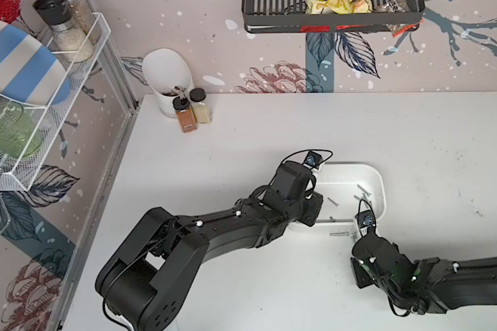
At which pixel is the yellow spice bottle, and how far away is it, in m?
(199, 104), 1.122 m
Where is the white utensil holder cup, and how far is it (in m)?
(166, 71), 1.129 m
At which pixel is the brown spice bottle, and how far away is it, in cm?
(187, 121), 112.9 cm
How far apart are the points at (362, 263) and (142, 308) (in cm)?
38.1
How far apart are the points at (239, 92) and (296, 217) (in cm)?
57.9
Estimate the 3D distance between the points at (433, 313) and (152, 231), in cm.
45.7
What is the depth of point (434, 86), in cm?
126.1
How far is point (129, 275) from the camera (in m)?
0.482
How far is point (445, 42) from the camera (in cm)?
116.4
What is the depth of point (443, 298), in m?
0.615
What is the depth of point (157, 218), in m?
0.521
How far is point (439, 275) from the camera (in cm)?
61.8
